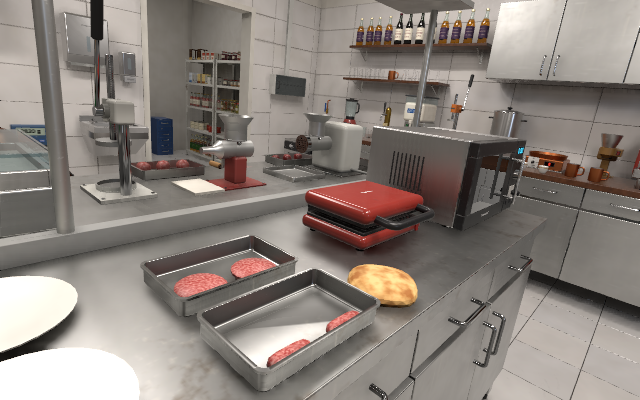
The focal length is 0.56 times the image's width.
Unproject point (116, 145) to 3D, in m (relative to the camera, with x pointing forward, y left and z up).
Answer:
(1.142, 0.638, 0.171)

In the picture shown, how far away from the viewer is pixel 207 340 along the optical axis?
0.546 metres

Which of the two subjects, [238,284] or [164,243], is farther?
[164,243]

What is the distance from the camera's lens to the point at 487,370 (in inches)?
53.64

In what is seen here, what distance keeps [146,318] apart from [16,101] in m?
2.947

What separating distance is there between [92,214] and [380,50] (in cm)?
367.5

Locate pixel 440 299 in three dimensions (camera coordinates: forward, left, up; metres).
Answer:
(0.751, -0.248, -0.205)

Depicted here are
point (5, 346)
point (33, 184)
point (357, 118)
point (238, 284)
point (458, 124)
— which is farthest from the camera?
point (357, 118)

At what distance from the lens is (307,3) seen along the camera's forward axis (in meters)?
4.322

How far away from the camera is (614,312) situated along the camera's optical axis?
255.1 centimetres

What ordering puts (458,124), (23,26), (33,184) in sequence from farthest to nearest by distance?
(458,124), (23,26), (33,184)

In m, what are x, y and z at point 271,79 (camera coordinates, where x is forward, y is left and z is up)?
(4.176, 0.556, 1.381)

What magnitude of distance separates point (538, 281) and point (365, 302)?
9.322ft

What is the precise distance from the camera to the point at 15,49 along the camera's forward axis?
2567 mm

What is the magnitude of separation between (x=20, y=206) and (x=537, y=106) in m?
3.457

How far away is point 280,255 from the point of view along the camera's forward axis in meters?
0.812

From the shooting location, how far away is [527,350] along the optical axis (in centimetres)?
204.3

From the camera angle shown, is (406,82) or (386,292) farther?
(406,82)

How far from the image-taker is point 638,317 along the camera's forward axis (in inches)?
99.09

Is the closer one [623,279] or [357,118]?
[623,279]

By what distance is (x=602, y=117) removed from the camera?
278.4 centimetres

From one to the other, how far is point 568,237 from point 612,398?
1066 mm

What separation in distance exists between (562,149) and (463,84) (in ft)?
3.402
